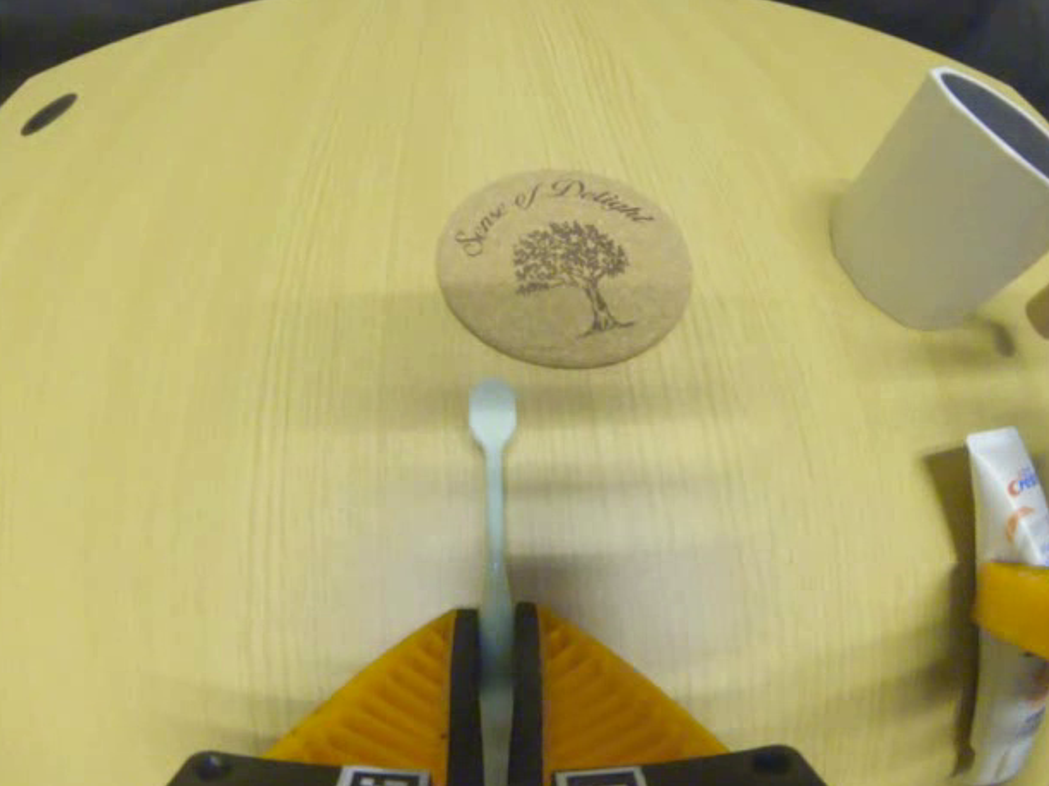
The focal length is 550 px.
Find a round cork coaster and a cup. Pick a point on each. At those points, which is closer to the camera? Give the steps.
Round cork coaster: at (560, 253), depth ~ 19.4 cm
Cup: at (912, 258), depth ~ 16.0 cm
Depths: 16.0 < 19.4
Closer to the camera: cup
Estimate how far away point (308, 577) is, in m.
0.159
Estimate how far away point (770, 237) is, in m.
0.202
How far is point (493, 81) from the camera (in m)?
0.241
